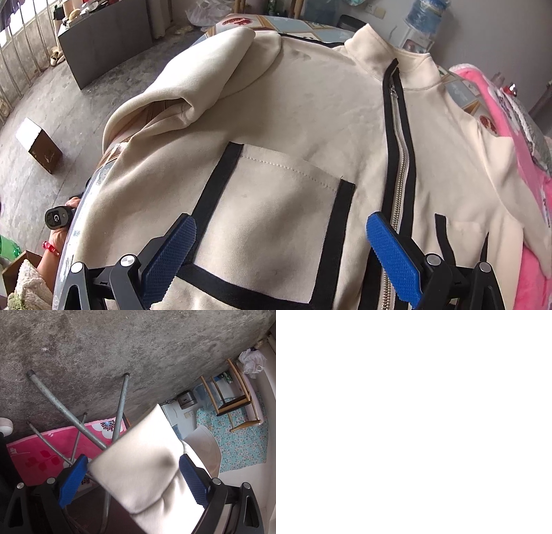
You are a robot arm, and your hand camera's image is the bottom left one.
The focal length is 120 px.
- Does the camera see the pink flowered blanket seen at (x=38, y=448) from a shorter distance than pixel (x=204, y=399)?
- yes
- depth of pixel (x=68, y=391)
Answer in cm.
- About 40.7 cm from the camera.
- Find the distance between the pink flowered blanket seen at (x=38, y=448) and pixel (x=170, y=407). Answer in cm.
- Roughly 193.2 cm.
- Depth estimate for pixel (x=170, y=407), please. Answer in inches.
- I'd say 80.3 in.
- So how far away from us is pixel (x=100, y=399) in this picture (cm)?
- Roughly 64.0 cm from the viewpoint.
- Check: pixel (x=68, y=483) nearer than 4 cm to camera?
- no
